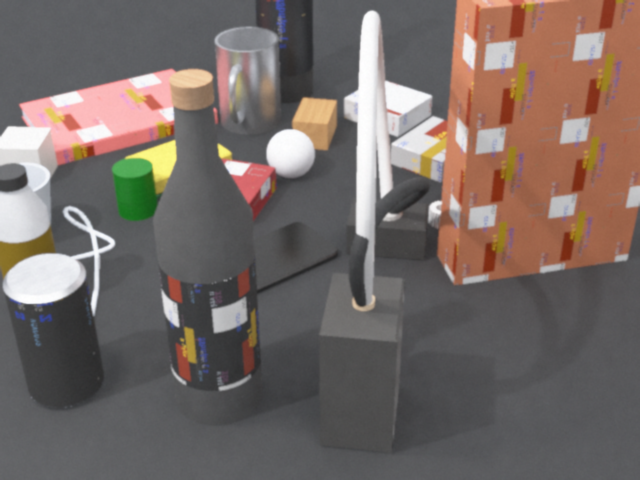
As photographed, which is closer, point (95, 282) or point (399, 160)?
point (95, 282)

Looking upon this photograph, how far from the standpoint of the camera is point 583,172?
918 mm

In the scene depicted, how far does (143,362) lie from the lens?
0.869 m

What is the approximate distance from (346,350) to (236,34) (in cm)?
63.2

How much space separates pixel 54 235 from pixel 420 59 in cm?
64.0

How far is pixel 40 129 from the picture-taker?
1.135m

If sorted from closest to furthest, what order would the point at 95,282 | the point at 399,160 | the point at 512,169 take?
1. the point at 512,169
2. the point at 95,282
3. the point at 399,160

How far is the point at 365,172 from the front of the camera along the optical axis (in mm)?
665

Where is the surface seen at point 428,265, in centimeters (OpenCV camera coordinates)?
(11.3, 2.7, 99.1)

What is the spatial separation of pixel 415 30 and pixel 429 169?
1.508ft

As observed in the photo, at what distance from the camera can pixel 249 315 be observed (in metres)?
0.759

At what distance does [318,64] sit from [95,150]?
0.386 metres

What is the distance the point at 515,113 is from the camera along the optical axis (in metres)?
0.863

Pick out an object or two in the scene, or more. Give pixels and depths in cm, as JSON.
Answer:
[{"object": "can", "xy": [54, 329], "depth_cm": 76.9}]

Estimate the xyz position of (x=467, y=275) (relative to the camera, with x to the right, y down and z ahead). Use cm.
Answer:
(14.8, 3.6, 95.8)

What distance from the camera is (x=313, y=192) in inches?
43.76

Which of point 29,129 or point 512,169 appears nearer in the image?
point 512,169

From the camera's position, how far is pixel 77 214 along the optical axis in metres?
1.075
